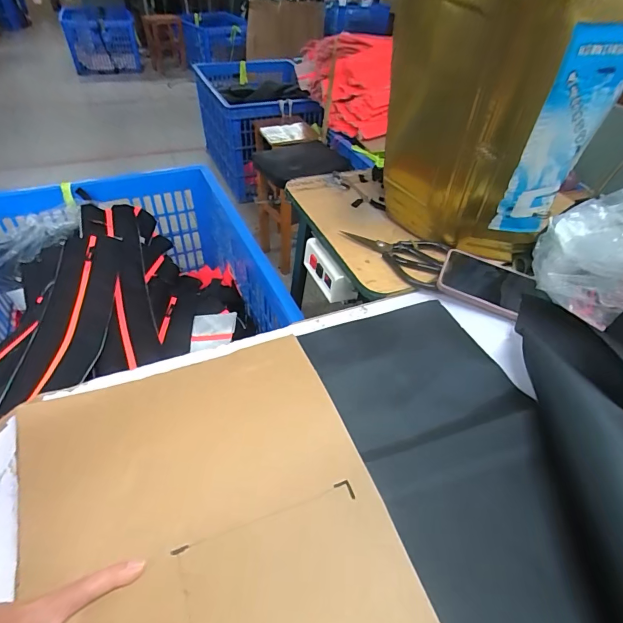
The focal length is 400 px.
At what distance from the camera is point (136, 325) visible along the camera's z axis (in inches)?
31.85

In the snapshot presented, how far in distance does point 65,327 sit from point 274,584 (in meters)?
0.698

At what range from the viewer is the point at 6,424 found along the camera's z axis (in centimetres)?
36.2

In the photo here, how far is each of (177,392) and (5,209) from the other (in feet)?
3.072

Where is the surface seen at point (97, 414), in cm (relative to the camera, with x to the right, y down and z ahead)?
(-20.0, 9.6, 37.0)

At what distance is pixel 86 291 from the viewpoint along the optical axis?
82.8 centimetres

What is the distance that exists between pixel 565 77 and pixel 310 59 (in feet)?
5.101

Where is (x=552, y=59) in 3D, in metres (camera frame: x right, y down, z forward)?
(0.260, -0.271, 0.426)

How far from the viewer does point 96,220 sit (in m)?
0.949

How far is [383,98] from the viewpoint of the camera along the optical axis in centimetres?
143.6

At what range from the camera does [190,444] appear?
35.3 centimetres

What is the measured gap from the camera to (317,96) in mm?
1675

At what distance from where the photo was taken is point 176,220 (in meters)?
1.154

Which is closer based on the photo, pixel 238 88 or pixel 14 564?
pixel 14 564

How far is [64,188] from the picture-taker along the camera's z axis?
99.7 centimetres

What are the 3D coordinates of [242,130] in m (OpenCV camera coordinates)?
(-0.308, -0.810, 1.771)

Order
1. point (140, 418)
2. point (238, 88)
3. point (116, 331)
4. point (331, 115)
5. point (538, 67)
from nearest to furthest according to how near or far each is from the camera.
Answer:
point (140, 418), point (538, 67), point (116, 331), point (331, 115), point (238, 88)

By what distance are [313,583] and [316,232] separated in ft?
1.501

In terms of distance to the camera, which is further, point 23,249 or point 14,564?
point 23,249

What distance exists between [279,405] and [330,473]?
80 millimetres

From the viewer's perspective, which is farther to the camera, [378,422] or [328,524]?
[378,422]

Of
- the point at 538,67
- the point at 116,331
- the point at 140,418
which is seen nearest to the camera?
the point at 140,418
